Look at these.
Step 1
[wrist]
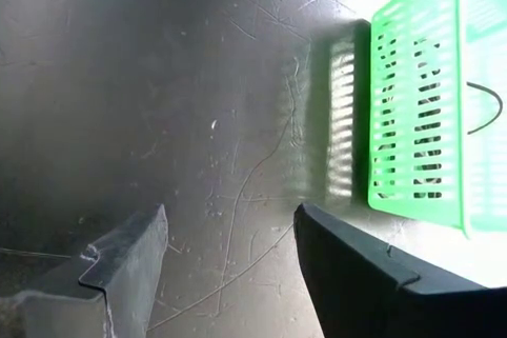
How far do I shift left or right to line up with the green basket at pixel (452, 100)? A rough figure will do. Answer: 11 cm to the right.
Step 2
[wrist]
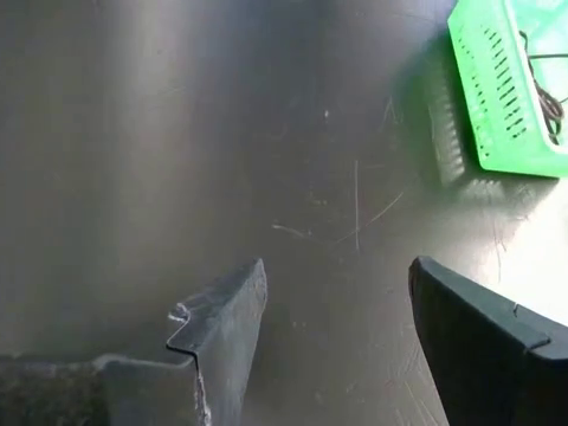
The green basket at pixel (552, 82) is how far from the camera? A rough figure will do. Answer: Approx. 30 cm.
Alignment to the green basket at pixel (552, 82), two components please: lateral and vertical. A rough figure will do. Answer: 18 cm to the right, 5 cm up.
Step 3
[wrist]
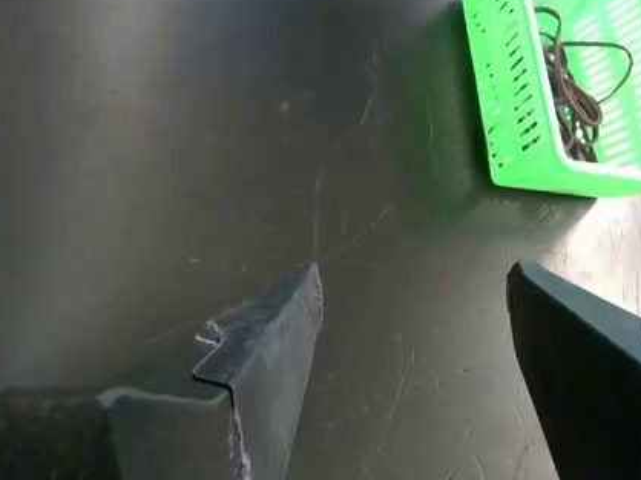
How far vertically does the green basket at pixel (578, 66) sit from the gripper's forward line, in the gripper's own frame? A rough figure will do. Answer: 3 cm up.
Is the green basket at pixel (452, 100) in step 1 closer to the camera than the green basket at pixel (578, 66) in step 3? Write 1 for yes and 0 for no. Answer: 1
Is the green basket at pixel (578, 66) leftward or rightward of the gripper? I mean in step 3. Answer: Right.
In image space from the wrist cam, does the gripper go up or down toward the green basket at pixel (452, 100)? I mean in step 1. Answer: Up.
